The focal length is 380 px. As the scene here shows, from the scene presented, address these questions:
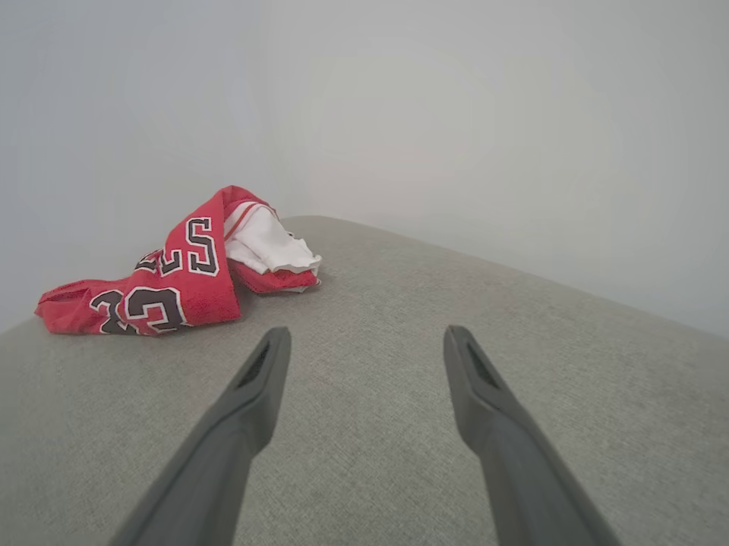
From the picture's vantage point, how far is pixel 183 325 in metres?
0.315

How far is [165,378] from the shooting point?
0.279 m

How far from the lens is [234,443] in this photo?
2.85 inches

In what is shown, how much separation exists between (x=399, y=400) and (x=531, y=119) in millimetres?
374

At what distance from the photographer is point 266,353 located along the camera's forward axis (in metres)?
0.095

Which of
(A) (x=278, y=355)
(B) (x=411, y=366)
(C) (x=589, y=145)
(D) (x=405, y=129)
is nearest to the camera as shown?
(A) (x=278, y=355)

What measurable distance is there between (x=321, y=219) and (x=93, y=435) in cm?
36.7

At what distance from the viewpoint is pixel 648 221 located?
1.343 ft

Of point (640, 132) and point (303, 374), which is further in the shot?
point (640, 132)

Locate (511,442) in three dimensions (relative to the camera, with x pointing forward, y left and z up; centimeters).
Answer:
(7.1, -2.8, -3.2)

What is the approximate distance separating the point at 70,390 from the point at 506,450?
0.339 metres

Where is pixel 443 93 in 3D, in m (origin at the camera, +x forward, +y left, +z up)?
(0.497, -0.104, 0.238)

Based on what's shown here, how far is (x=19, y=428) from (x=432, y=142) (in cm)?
53.9

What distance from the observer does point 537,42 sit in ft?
1.327

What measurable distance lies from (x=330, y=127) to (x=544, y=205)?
0.374 meters

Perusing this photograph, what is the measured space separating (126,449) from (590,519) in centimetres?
26.5

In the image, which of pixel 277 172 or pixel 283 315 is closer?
pixel 283 315

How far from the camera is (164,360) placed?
0.971ft

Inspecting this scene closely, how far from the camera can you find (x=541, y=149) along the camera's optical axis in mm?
449

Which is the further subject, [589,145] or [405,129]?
[405,129]

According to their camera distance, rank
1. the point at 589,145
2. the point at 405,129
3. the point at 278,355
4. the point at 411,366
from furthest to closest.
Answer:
the point at 405,129 → the point at 589,145 → the point at 411,366 → the point at 278,355

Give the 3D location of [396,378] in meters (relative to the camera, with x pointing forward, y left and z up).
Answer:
(0.257, -0.022, -0.072)

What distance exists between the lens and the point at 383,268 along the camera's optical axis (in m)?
0.394
